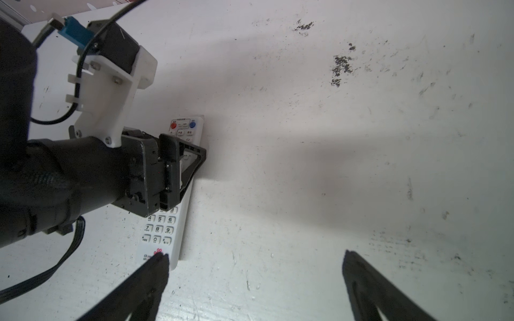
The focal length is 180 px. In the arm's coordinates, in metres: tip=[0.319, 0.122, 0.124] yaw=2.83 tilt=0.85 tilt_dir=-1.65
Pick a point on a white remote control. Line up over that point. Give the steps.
White remote control: pixel (161, 226)
Where the gripper would land: (281, 243)
Offset right in the image ~ -0.136 m
Offset up in the image ~ 0.018 m
Image right, in the arm's axes = (cos(yaw), sin(yaw)) = (cos(2.83), sin(2.83)) = (-0.952, 0.307)
Image up, in the arm's axes = (-sin(yaw), cos(yaw)) = (-0.307, -0.952)
Move = offset right * image right + offset up * image up = -0.136 * (-0.952, 0.307) + 0.018 * (-0.307, -0.952) = (0.124, -0.059) m
New position = tip + move = (0.319, 0.122) + (0.124, -0.059) = (0.443, 0.063) m
Length of the move = sqrt(0.124**2 + (-0.059)**2) = 0.137 m
Lined up before the move (within 0.02 m)? 0.137 >= 0.02, so no
